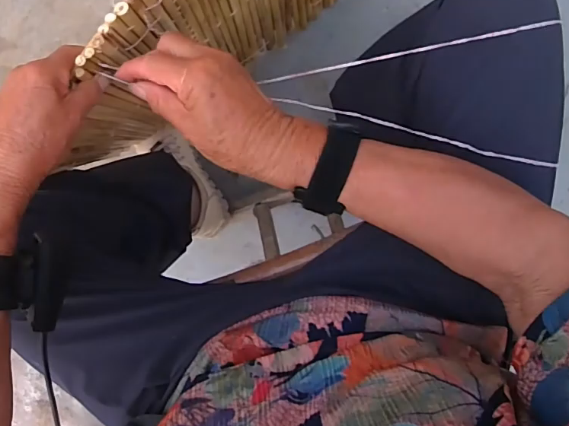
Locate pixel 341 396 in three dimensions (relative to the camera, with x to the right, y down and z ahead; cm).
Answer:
(4.0, 11.2, 27.2)

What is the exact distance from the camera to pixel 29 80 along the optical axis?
0.873 ft

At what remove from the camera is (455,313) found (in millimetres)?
359

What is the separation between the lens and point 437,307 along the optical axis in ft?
1.195

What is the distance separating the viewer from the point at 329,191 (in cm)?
30.3

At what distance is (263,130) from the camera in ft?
0.972

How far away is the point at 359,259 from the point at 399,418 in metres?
0.188

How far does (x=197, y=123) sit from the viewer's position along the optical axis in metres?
0.291

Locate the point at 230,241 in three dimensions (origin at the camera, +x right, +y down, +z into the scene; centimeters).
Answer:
(-9.0, 4.8, 79.5)

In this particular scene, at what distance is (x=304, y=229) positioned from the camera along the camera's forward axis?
0.740 m

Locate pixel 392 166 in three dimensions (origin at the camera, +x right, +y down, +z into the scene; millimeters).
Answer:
(70, -27, 293)

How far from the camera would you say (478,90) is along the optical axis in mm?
315

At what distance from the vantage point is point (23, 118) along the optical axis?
0.862ft
